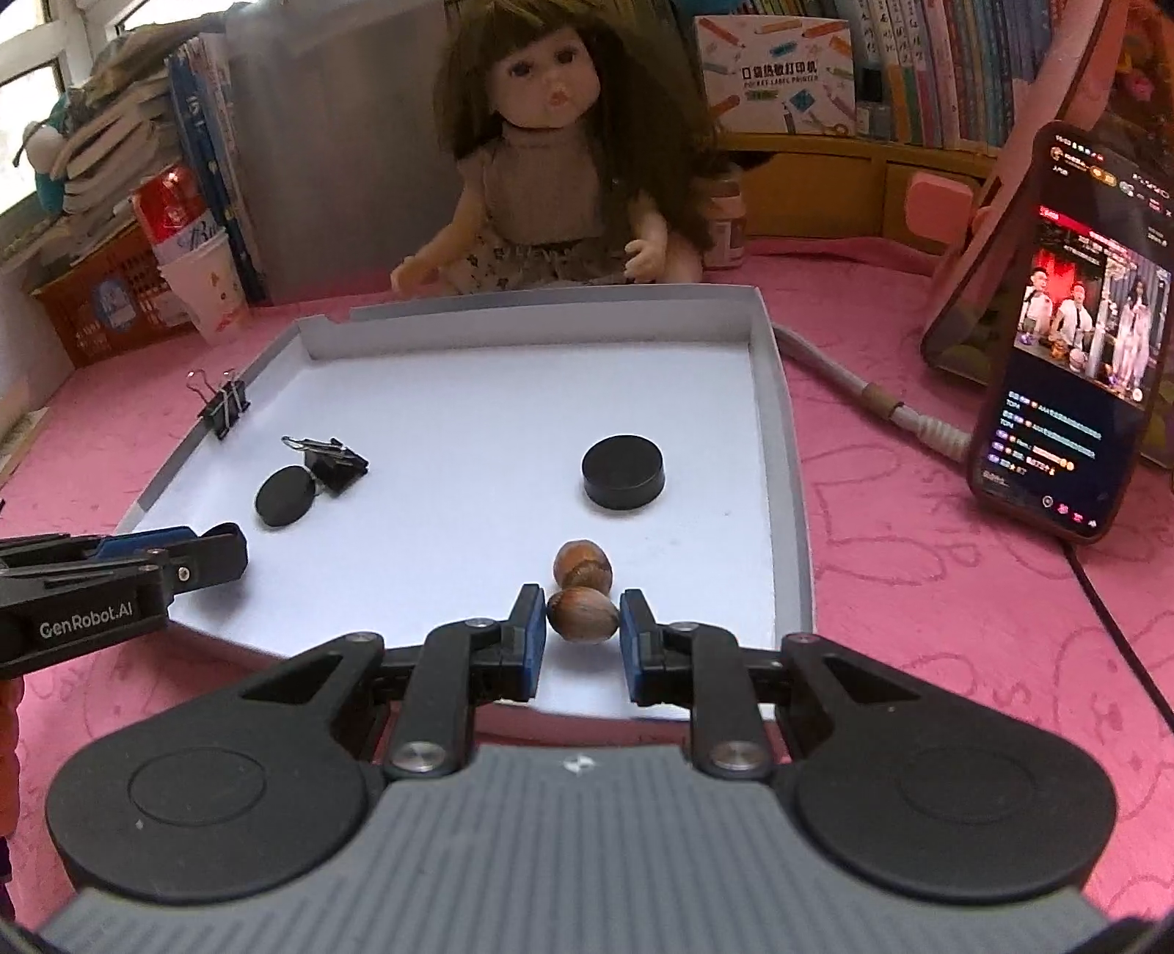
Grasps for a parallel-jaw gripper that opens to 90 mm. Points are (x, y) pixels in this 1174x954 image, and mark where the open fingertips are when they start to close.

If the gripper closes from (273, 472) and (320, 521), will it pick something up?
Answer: Yes

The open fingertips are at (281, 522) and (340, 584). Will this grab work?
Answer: No

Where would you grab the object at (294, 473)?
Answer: [[236, 525], [365, 434]]

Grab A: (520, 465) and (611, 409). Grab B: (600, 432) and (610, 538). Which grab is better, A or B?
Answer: B

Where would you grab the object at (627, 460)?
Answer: [[560, 485], [692, 470]]

